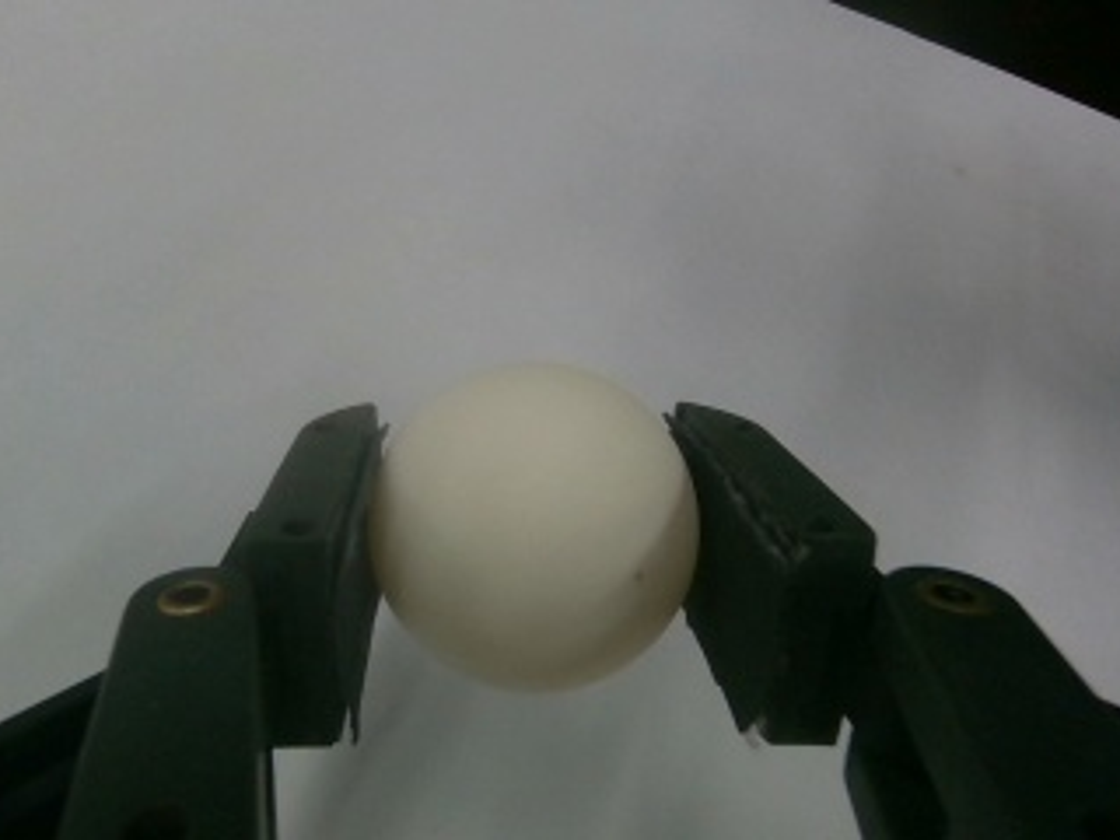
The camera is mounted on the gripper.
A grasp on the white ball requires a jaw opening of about 3.3 cm.
